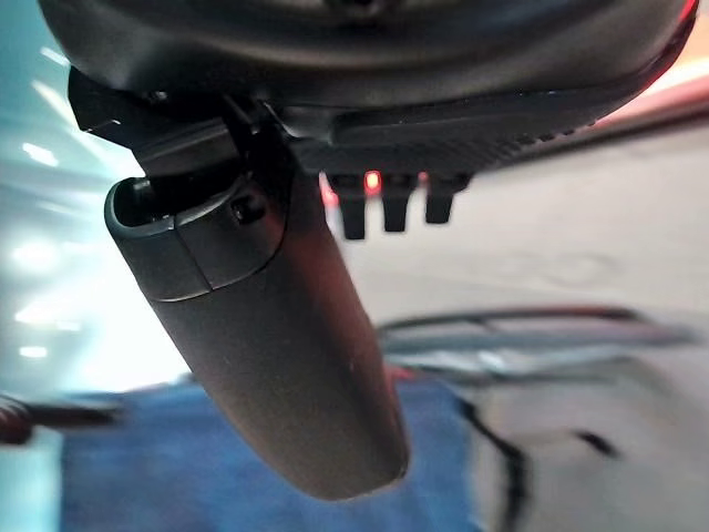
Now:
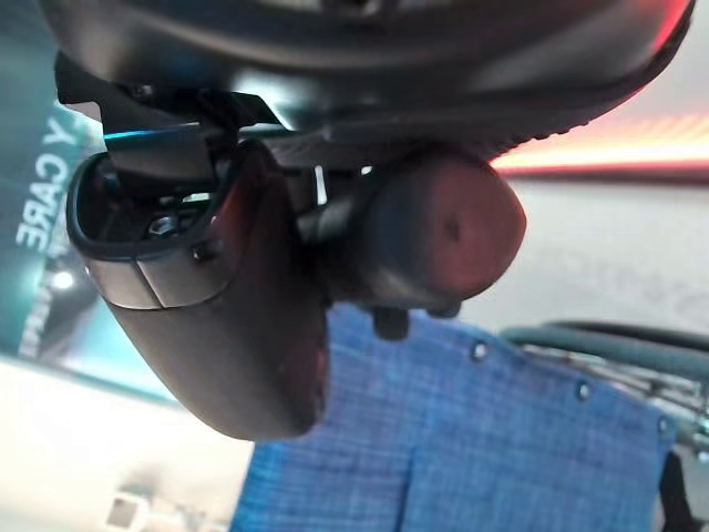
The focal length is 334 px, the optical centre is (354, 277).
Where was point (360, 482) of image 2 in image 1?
out of view
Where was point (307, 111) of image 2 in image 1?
on the gripper
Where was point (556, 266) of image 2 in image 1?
[403, 274]
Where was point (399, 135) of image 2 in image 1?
on the gripper
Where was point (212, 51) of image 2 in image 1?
on the gripper
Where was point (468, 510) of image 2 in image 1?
out of view
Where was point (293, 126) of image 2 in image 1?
on the gripper
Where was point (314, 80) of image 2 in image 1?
on the gripper
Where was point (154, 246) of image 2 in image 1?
on the gripper
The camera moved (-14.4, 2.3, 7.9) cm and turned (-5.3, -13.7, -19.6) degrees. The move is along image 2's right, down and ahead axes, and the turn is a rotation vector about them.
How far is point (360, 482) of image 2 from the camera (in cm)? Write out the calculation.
Same point in image 1: out of view, so can't triangulate
Depth ≈ 19.0 cm
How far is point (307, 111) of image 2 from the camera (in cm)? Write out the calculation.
Same point in image 1: it moves with the camera, so can't triangulate
Depth ≈ 5.3 cm
